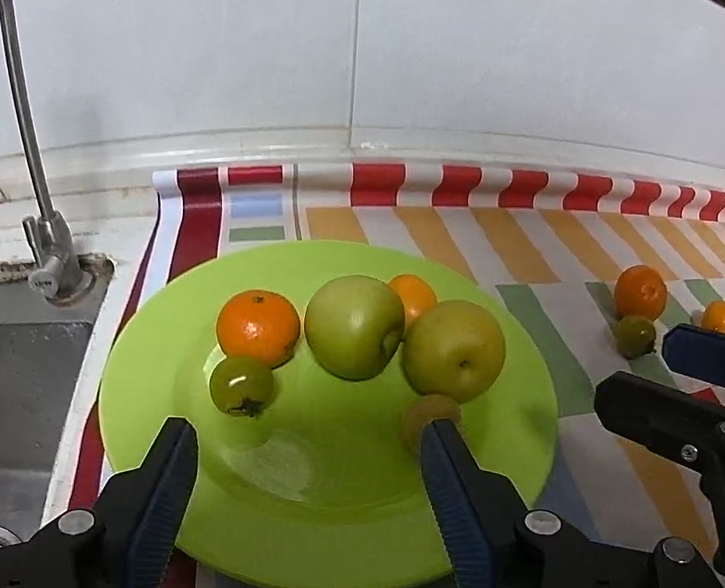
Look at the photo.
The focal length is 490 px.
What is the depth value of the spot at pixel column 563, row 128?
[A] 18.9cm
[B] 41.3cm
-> B
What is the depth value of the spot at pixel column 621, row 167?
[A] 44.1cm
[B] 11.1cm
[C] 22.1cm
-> A
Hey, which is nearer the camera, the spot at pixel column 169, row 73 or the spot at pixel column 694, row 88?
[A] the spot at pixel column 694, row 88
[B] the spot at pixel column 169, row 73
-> B
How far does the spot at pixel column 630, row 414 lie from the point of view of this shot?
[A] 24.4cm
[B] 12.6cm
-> B
